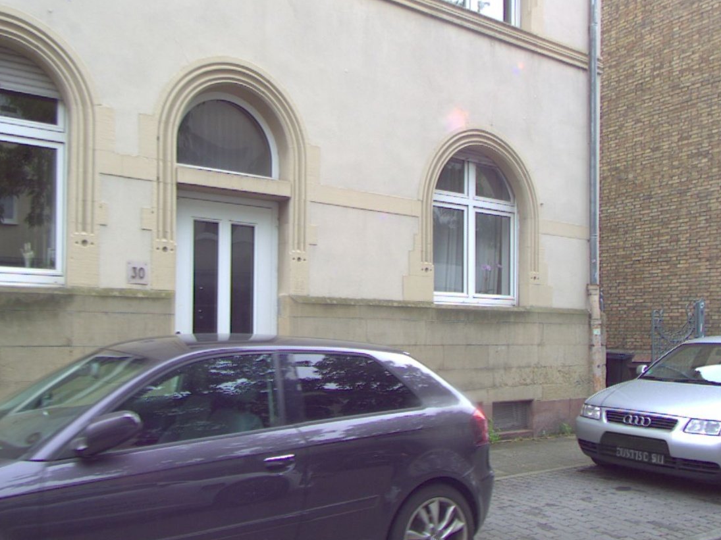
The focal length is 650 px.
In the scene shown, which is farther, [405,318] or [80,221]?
[405,318]

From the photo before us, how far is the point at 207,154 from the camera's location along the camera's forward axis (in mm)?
6640

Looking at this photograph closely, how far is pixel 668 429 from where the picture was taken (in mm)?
6156

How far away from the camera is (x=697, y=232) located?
14736 millimetres

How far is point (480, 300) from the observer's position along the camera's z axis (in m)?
8.70

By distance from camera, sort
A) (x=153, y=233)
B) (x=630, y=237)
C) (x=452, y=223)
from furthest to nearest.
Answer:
(x=630, y=237) → (x=452, y=223) → (x=153, y=233)

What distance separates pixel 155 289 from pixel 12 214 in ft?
9.79

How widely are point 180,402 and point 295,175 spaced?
349 centimetres

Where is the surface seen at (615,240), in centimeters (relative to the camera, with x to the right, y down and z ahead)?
(589, -62, 1618)

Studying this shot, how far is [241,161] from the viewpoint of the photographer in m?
7.68

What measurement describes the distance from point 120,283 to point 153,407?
6.31ft

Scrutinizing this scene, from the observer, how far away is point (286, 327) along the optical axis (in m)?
6.82

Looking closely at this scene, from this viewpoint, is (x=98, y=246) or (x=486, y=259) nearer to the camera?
(x=98, y=246)

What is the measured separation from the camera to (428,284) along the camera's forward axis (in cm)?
856

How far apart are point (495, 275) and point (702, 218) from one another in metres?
7.07

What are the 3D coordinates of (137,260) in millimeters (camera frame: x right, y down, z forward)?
(-2078, -92, 5863)

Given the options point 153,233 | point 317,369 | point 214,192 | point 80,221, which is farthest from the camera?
point 214,192

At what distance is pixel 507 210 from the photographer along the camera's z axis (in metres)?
9.60

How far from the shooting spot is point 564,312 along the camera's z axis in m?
9.77

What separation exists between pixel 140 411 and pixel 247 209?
3.18m

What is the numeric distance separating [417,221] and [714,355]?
3.87m

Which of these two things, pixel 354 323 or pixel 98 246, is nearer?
pixel 98 246

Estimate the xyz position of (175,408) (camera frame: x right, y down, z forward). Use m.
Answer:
(-1.22, 0.88, 4.12)
